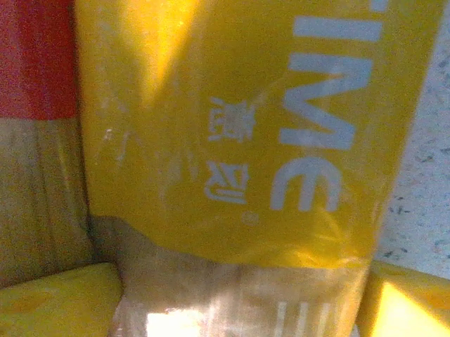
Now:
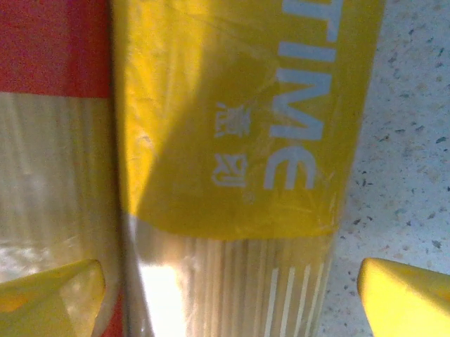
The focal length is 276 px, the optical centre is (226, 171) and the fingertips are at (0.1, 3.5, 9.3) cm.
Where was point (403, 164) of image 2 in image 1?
[448, 189]
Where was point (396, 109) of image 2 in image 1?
[444, 124]
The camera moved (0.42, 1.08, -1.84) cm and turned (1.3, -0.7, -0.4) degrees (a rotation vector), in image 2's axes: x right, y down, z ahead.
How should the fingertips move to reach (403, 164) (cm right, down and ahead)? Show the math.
Match in image 1: (448, 189)
Lens distortion: small
With the camera's turn undone = (448, 189) rotated by (-1.3, 0.7, 0.4) degrees = (454, 197)
Parallax in x = 454 - 403 = 51 px
Pixels from centre = 454 - 226 = 228 px
Depth = (focal length * move right - pixels from centre * move ahead) / parallax = (276 * 0.42 - 228 * (-1.84)) / 51 = (115.92 - (-419.52)) / 51 = 535.44 / 51 = 10.5 cm
Right of the camera = (x - centre x) * depth / focal length = (403 - 226) * 10.5 / 276 = 6.7 cm
Down from the camera = (y - centre y) * depth / focal length = (164 - 171) * 10.5 / 276 = -0.3 cm
From the fingertips = (right, down, depth) - fingertips = (6.7, -0.3, 10.5) - (0.1, 3.5, 9.3) = (6.6, -3.8, 1.2) cm
Between the fingers? no
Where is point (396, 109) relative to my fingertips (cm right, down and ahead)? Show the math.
Match in image 1: (444, 124)
Lens distortion: small
With the camera's turn undone = (444, 124) rotated by (-1.3, 0.7, 0.4) degrees = (449, 132)
Parallax in x = 449 - 396 = 53 px
Pixels from centre = 449 - 226 = 223 px
Depth = (focal length * move right - pixels from centre * move ahead) / parallax = (276 * 0.42 - 223 * (-1.84)) / 53 = (115.92 - (-410.32)) / 53 = 526.24 / 53 = 9.9 cm
Right of the camera = (x - centre x) * depth / focal length = (396 - 226) * 9.9 / 276 = 6.1 cm
Down from the camera = (y - centre y) * depth / focal length = (109 - 171) * 9.9 / 276 = -2.2 cm
From the fingertips = (right, down, depth) - fingertips = (6.1, -2.2, 9.9) - (0.1, 3.5, 9.3) = (6.0, -5.7, 0.6) cm
Between the fingers? no
